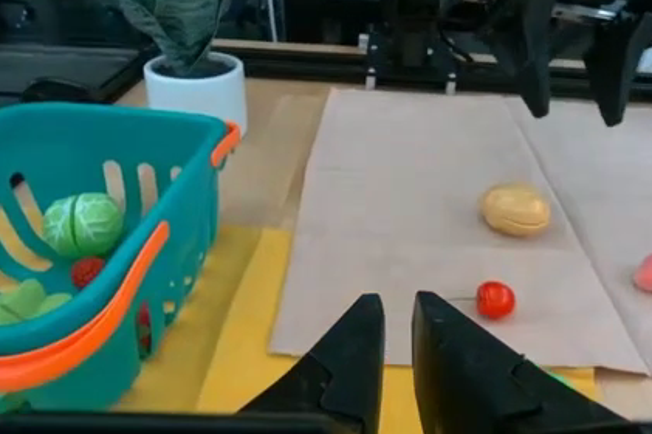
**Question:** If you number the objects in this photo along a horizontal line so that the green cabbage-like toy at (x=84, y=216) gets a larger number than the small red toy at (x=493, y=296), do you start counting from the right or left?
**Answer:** Right.

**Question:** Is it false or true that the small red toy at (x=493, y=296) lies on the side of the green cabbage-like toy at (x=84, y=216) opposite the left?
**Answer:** True.

